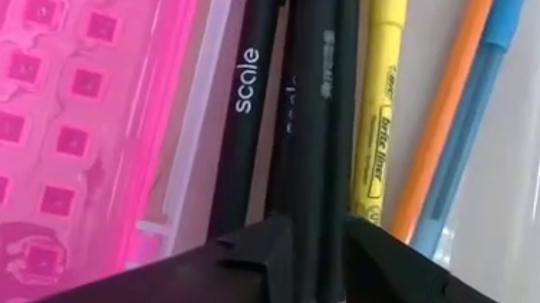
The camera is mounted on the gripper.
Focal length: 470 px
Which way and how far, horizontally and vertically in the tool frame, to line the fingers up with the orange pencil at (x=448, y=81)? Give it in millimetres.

right: 51 millimetres, then up: 27 millimetres

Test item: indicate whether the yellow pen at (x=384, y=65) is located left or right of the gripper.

right

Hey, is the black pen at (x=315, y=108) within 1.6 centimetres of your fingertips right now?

no

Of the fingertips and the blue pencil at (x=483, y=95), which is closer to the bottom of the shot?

the fingertips

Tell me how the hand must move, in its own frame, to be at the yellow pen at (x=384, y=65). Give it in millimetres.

right: 27 millimetres, then up: 34 millimetres, then forward: 42 millimetres

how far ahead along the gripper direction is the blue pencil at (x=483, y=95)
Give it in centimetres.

about 5 centimetres

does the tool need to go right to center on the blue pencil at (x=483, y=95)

yes

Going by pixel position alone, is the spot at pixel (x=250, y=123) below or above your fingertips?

above

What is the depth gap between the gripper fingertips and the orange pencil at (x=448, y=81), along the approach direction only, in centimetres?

about 5 centimetres

